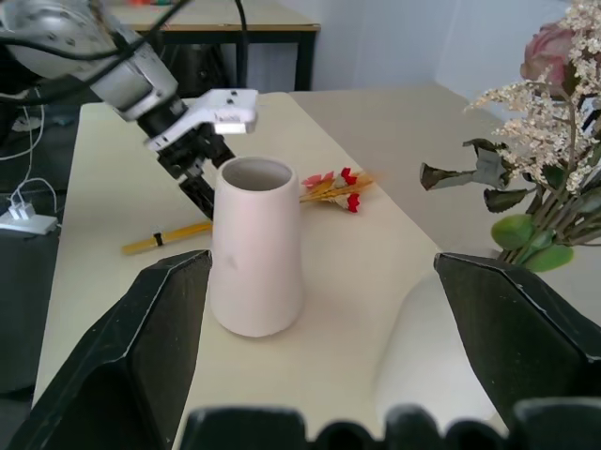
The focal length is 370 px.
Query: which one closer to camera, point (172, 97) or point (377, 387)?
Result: Point (377, 387) is nearer.
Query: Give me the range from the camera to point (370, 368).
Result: Roughly 30.1 cm.
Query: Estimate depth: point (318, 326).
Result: Maybe 32.8 cm.
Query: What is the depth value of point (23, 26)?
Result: About 26.1 cm.
